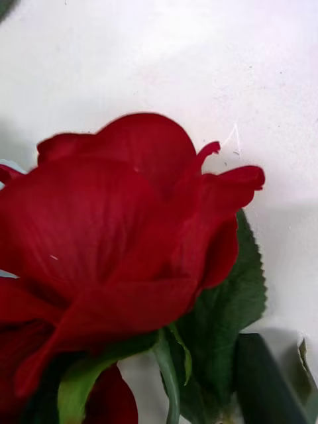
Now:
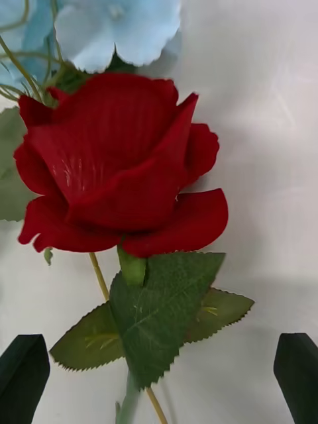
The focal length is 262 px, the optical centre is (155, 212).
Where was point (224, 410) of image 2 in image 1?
out of view
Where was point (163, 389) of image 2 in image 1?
out of view
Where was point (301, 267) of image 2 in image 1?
out of view
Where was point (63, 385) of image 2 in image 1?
out of view
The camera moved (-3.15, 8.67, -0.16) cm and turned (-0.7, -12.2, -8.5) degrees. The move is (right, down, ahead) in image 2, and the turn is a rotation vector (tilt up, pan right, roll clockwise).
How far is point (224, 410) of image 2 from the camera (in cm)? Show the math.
Match in image 1: out of view, so can't triangulate
Estimated depth ≈ 13.8 cm
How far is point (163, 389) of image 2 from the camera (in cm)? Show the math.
Match in image 1: out of view, so can't triangulate
Estimated depth ≈ 15.6 cm
